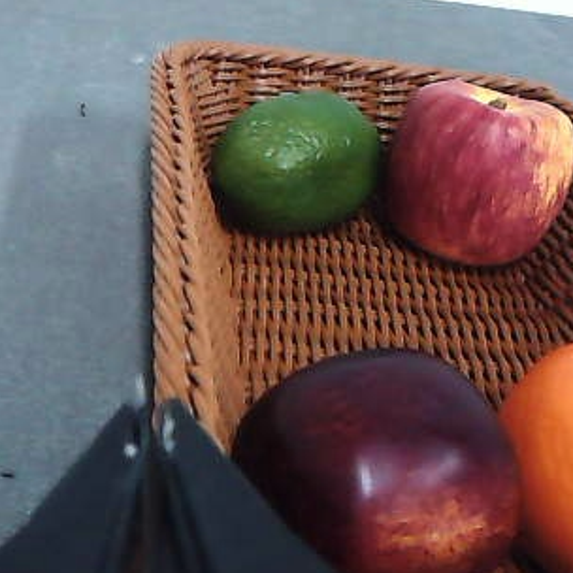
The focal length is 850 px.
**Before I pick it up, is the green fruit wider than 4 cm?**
yes

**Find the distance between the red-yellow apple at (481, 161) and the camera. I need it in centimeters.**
32.8 cm

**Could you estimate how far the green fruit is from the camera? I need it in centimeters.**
33.5 cm

